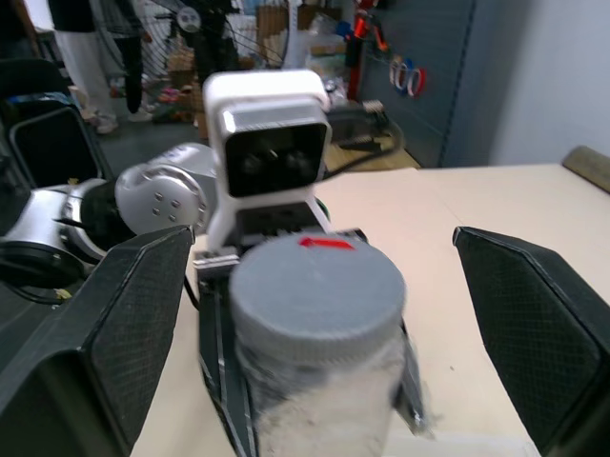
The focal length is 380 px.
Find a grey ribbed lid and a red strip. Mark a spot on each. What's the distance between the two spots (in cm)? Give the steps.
Grey ribbed lid: pixel (312, 305), depth ≈ 8.7 cm
Red strip: pixel (306, 242), depth ≈ 10.9 cm
Gap across the image ≈ 1.4 cm
Depth gap = 10.9 - 8.7 = 2.2 cm
Total distance = √(gap across the image² + depth gap²) = √(1.4² + 2.2²) = 2.6 cm
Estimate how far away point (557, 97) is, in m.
0.88
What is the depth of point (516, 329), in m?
0.07
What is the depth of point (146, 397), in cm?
7.0
